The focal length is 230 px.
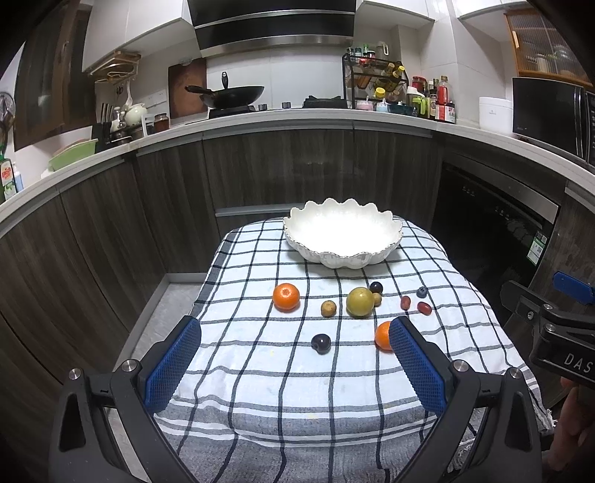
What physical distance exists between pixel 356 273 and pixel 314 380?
25.2cm

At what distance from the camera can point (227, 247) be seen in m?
0.55

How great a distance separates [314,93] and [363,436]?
147.3 cm

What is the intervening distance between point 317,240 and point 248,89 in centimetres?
78.7

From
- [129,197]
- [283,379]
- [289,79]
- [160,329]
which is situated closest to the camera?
[283,379]

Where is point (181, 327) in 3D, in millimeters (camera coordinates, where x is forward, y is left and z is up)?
(90, 51, -34)

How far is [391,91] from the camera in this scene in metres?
0.91

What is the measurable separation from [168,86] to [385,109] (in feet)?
4.26

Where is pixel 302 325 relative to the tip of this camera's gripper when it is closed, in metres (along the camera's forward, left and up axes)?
(0.222, -0.013, -0.081)

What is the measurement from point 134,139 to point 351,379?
1590 millimetres

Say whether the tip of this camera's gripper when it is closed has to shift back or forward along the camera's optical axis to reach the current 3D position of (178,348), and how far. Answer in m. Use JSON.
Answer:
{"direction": "back", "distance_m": 0.050}

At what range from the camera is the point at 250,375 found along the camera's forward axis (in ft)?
0.91

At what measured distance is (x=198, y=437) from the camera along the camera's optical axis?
188mm

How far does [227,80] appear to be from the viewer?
0.70 metres

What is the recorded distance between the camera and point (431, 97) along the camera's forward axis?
76.3 centimetres

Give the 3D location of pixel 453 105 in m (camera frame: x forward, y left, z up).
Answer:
(0.674, -0.706, 0.658)

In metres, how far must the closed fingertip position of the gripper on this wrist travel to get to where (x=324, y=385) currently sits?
0.19

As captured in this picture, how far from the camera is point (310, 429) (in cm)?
20.9

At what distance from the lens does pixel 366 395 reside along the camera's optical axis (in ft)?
0.78

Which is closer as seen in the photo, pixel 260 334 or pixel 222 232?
pixel 260 334

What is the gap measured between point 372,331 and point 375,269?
0.17m

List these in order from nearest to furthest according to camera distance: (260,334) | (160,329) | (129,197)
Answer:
(260,334) < (129,197) < (160,329)

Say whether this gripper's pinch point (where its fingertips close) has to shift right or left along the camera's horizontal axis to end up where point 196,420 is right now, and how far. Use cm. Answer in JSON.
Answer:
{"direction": "left", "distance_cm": 12.2}

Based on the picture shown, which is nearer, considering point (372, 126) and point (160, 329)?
point (372, 126)

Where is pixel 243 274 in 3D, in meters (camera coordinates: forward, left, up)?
(0.469, 0.107, -0.045)

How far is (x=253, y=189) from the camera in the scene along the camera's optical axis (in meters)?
0.89

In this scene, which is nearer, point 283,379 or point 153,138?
point 283,379
